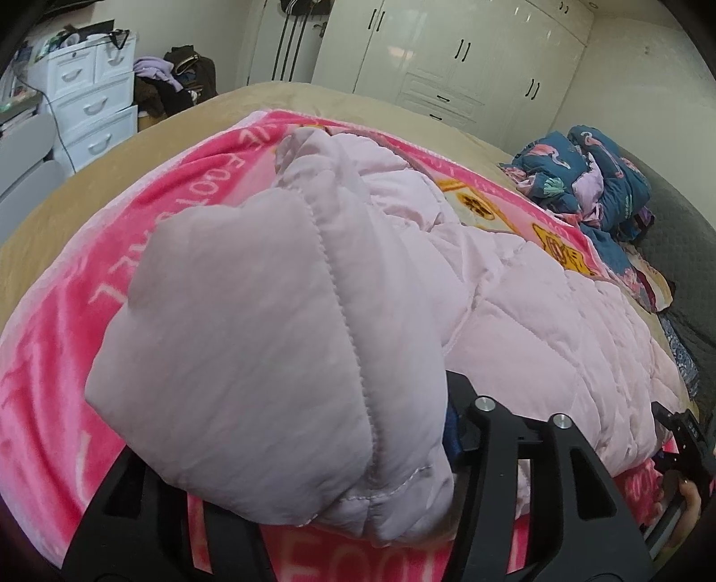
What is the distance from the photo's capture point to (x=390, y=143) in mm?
605

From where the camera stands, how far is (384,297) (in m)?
0.06

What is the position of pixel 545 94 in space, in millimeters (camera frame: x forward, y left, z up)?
(1747, -1851, 1882)

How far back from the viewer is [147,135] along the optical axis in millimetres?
417

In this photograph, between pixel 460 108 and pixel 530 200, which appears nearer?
pixel 530 200

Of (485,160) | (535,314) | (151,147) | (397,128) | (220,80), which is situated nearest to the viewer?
(535,314)

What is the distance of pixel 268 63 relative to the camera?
2220mm

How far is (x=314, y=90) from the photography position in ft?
3.65

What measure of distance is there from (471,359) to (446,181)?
1.799 ft

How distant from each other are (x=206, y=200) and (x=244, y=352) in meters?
0.31

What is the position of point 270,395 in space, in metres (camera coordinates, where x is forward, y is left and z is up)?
(0.048, 0.017, -0.021)

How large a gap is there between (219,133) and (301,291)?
0.54m

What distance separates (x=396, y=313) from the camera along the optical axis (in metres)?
0.06

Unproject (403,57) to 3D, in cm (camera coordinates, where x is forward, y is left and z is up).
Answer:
(176.0, -39.8, 197.1)

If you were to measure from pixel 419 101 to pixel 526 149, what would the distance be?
129.7cm

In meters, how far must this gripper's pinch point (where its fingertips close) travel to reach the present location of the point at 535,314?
0.11

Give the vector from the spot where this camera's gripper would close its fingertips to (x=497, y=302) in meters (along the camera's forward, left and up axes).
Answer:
(0.010, -0.078, 0.025)

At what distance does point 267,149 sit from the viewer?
423 millimetres

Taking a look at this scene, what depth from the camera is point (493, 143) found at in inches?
89.53

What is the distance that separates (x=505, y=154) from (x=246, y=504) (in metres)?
1.83

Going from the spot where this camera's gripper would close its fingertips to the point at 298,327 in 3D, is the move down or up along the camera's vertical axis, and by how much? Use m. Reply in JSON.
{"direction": "up", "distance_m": 0.026}

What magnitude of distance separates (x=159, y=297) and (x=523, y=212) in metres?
0.75

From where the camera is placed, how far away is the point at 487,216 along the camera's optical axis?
51.4 centimetres

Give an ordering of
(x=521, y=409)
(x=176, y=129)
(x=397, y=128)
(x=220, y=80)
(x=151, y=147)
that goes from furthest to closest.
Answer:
(x=220, y=80) > (x=397, y=128) > (x=176, y=129) > (x=151, y=147) > (x=521, y=409)

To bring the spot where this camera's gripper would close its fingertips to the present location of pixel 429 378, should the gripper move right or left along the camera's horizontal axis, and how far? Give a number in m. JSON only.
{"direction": "right", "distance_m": 0.017}

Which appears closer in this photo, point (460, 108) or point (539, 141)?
point (539, 141)
